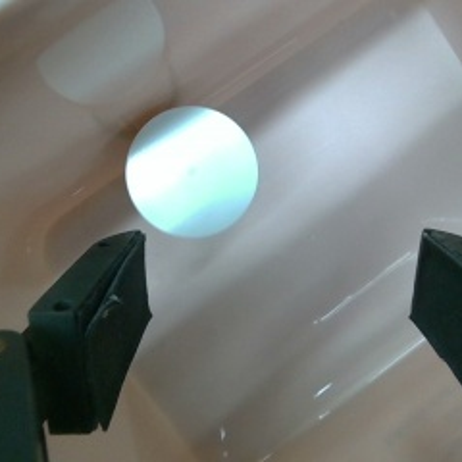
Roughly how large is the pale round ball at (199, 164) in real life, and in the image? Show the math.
True size ≈ 4.0 cm
Opposite edges: (145, 218), (238, 126)
Apparent size = sqrt((238 - 145)^2 + (218 - 126)^2) = 131 px
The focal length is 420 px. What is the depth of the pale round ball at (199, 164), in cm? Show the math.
Depth = focal length * true size / apparent size = 420 * 4.0 / 131 = 12.8 cm
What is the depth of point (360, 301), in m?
0.19
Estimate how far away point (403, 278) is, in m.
0.20
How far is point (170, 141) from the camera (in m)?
0.13
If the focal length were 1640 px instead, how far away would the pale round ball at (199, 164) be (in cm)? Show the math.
Depth = focal length * true size / apparent size = 1640 * 4.0 / 131 = 50.1 cm
